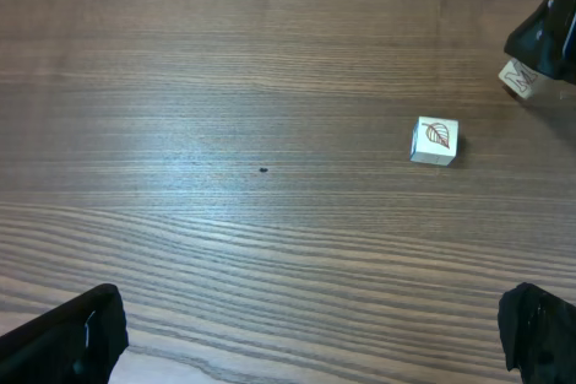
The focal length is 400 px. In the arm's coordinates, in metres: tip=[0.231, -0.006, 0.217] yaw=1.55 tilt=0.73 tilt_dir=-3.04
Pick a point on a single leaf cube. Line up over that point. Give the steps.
Single leaf cube: at (435, 141)
Spot straight below the gripper: (348, 282)
Error right in the image ≈ 0.068 m
Error up in the image ≈ 0.104 m
Image right, in the arm's axes = (cos(yaw), sin(yaw)) = (cos(1.55), sin(1.55)) = (0.021, 1.000)
Image up, in the arm's axes = (-sin(yaw), cos(yaw)) = (-1.000, 0.021)
Move = error right · image right + error up · image up = 0.068 · (0.021, 1.000) + 0.104 · (-1.000, 0.021) = (-0.103, 0.070) m
Goal = tip + move = (0.231, -0.006) + (-0.103, 0.070) = (0.128, 0.064) m
Length of the move = √((-0.103)² + 0.070²) = 0.125 m
Already lined up (within 0.02 m)? 0.125 ≥ 0.02, so no
